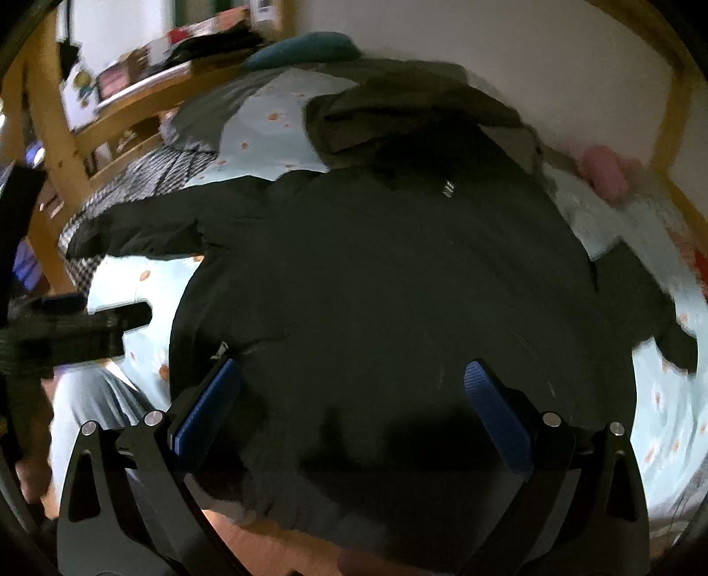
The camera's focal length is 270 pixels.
the spot at pixel (173, 123) depth estimate - 22 in.
the spot at pixel (505, 228) range from camera - 15 in.
the spot at pixel (322, 305) observed depth - 12 in.
the spot at pixel (538, 161) z-depth - 18 in.
